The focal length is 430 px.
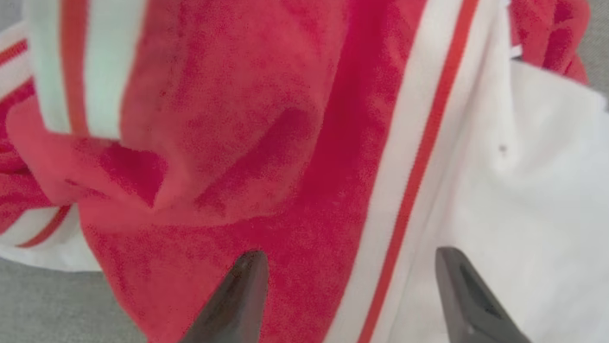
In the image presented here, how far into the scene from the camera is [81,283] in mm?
185

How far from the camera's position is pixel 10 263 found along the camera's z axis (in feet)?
0.640

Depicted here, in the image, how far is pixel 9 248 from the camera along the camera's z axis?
182 millimetres

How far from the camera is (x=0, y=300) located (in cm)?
19.3
